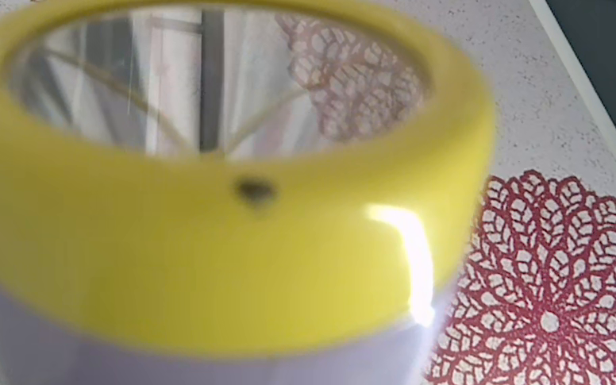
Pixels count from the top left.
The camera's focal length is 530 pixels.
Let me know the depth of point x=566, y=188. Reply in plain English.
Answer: The camera is 81.5 centimetres from point x=566, y=188.
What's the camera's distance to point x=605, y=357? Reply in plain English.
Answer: It's about 79.8 centimetres away.
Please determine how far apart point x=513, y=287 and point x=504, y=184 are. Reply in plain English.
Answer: Around 12.8 centimetres.
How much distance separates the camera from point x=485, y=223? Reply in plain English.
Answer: Roughly 78.7 centimetres from the viewpoint.
